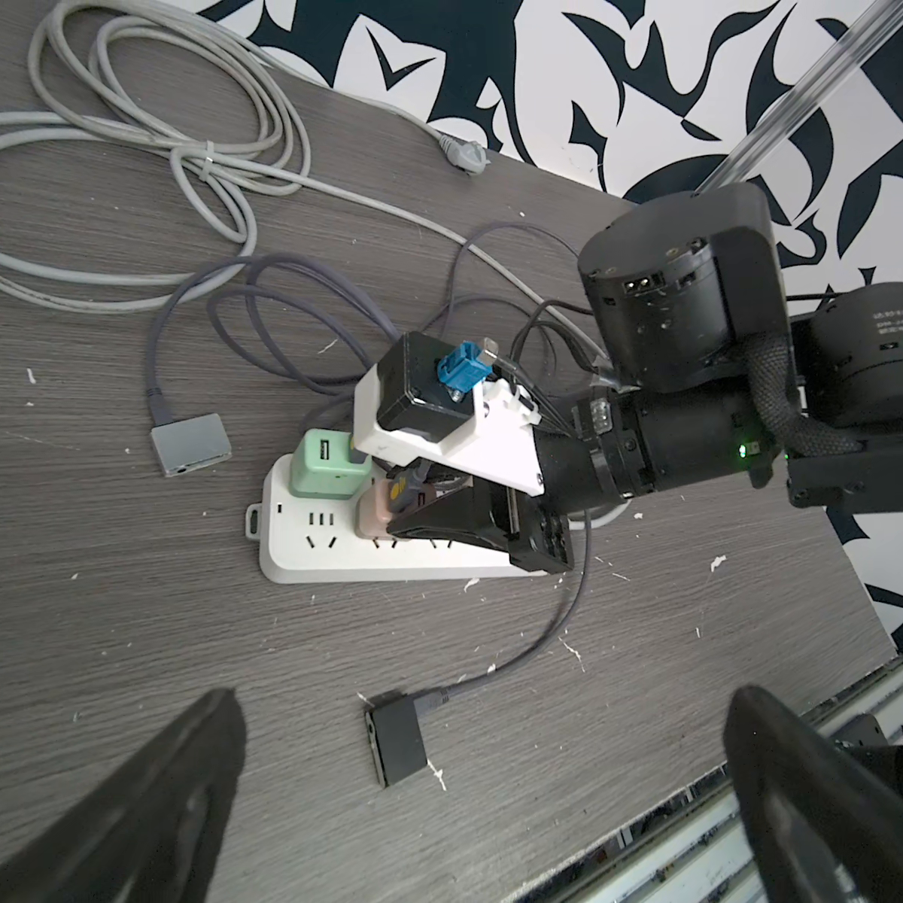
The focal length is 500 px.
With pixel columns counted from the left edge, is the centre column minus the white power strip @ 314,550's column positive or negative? positive
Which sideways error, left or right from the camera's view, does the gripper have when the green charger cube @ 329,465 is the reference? right
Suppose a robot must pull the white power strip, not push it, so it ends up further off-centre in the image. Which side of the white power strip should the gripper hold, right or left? left
